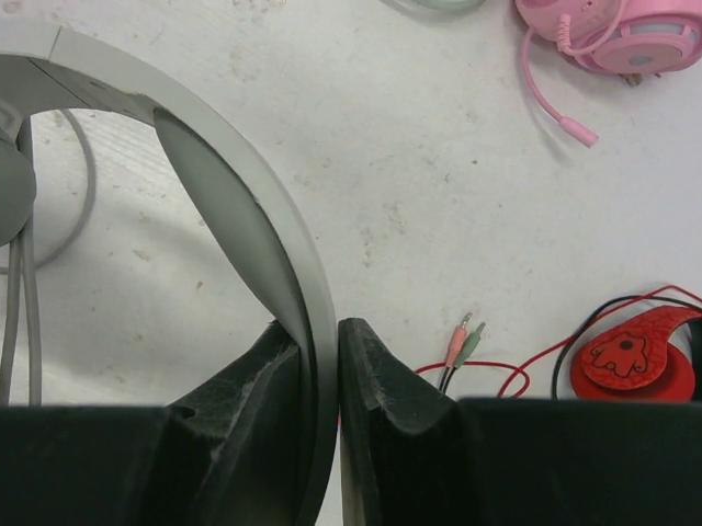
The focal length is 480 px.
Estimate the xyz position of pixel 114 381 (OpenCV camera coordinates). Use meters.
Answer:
(-0.155, 0.078, 0.303)

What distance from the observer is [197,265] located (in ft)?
1.047

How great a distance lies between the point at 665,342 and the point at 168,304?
0.373 metres

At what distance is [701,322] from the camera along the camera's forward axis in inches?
17.27

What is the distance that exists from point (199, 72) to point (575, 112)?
32.0 centimetres

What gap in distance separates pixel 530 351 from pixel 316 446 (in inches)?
13.78

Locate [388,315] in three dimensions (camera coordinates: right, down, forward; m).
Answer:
(0.029, 0.040, 0.370)

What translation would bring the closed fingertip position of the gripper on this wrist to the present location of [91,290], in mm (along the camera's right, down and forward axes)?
(-156, 0, 147)

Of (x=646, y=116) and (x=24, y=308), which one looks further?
(x=646, y=116)

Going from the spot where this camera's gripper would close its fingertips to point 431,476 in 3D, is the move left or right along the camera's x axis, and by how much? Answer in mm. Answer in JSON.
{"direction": "right", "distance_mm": 16}

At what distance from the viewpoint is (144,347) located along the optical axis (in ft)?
1.013

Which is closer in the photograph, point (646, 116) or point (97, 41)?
point (97, 41)

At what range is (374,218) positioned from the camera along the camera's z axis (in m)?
0.363

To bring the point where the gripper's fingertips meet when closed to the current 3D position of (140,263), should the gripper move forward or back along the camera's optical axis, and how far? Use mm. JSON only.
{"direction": "forward", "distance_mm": 157}

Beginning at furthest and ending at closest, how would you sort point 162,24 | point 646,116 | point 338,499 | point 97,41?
point 646,116 → point 338,499 → point 162,24 → point 97,41

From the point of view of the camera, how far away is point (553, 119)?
0.419m

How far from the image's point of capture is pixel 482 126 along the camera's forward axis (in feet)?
1.292

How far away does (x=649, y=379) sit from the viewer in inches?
14.25

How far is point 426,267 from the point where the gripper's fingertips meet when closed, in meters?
0.242

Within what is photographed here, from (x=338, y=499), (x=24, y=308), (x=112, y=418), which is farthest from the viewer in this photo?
(x=338, y=499)

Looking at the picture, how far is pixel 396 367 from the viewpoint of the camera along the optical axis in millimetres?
96

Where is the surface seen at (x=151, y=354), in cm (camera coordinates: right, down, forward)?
(-13.3, 6.1, 31.1)

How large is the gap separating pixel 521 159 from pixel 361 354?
35.4 cm

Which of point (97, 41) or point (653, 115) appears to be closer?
point (97, 41)

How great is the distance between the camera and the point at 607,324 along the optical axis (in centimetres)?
44.5

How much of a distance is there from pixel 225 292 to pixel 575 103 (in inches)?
13.47

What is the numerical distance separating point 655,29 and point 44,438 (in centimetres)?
43.1
